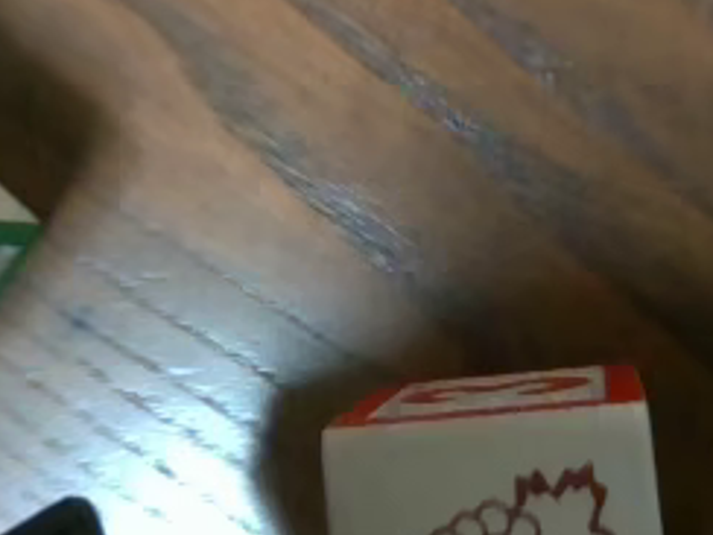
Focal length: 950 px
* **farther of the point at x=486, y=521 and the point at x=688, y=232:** point at x=688, y=232
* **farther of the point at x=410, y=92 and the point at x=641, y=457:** point at x=410, y=92
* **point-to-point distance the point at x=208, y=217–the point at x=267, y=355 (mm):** 19
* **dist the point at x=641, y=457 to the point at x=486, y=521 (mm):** 15
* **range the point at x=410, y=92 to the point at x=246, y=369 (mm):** 40
